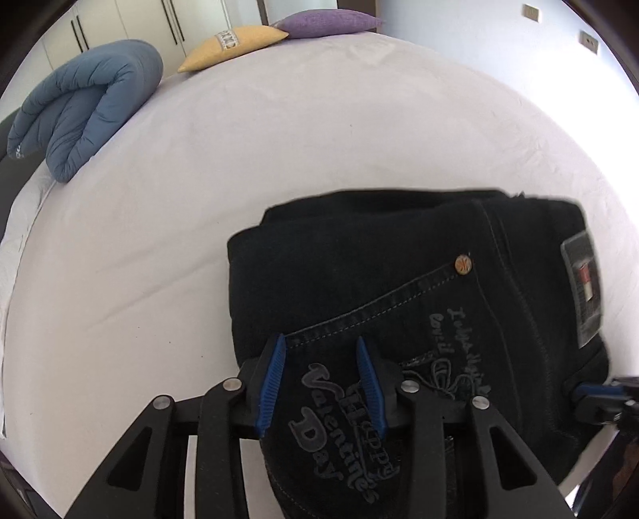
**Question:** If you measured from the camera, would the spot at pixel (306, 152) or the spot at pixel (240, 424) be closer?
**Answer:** the spot at pixel (240, 424)

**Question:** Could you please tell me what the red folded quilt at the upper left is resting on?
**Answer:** The folded quilt is actually blue-grey, and it is resting on the white-sheeted bed.

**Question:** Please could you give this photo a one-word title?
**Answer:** Laundry

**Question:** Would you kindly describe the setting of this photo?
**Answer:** It appears to be a bedroom with pale walls and cupboards.

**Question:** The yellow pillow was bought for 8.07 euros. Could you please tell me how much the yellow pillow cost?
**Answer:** 8.07 euros

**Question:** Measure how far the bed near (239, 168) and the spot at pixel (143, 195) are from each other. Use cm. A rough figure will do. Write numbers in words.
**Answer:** seventeen centimetres

